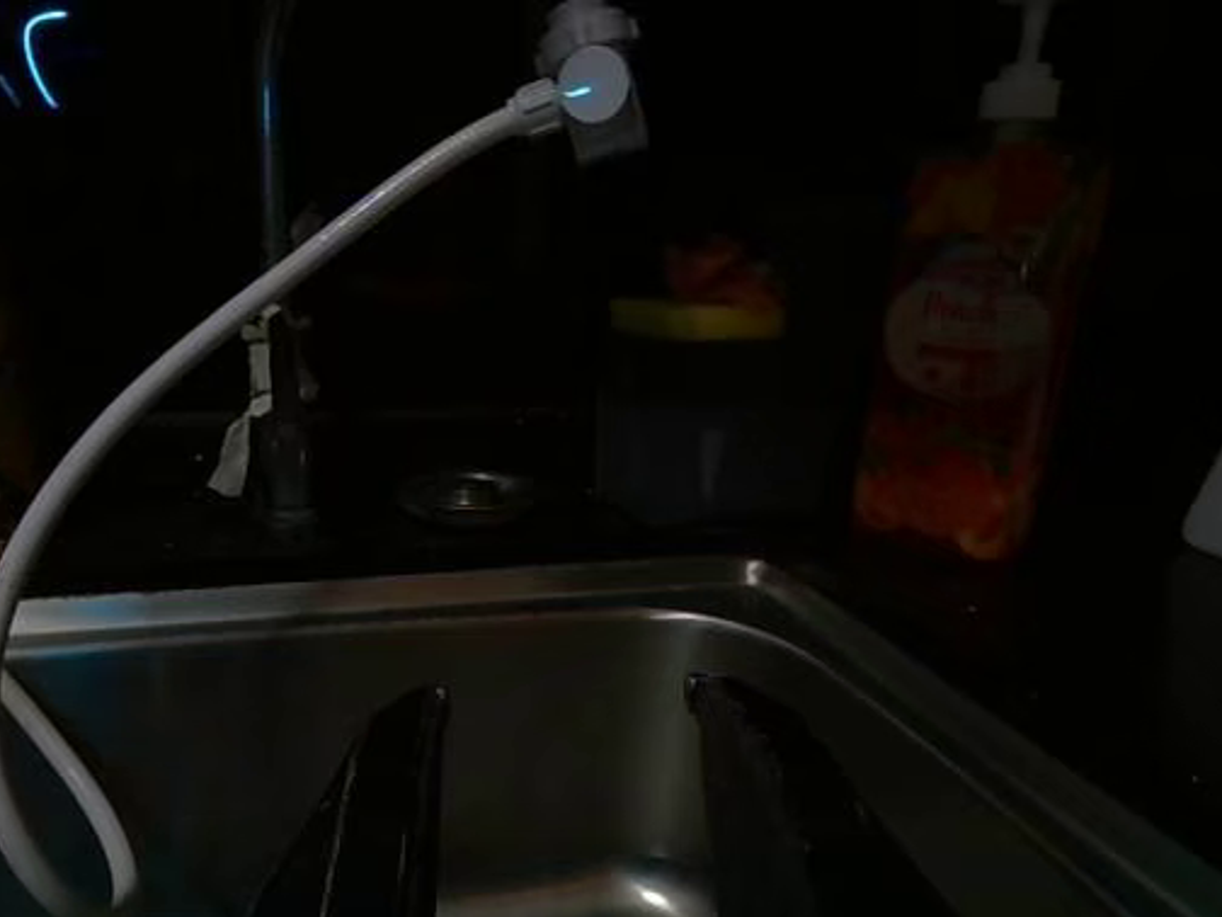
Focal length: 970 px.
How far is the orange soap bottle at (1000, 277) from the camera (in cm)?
46.4
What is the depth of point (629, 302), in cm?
56.5
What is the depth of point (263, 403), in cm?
48.7
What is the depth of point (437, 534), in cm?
54.9
